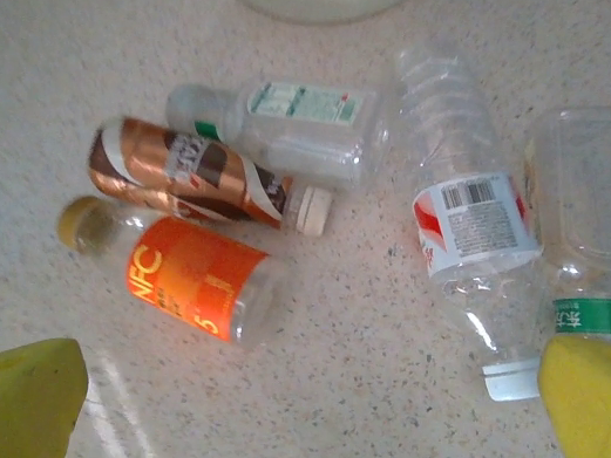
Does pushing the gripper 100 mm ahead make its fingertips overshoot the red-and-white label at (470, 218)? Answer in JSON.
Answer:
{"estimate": false}
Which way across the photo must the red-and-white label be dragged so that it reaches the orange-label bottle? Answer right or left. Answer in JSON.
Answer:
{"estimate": "left"}
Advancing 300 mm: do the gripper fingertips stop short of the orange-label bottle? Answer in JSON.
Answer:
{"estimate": false}
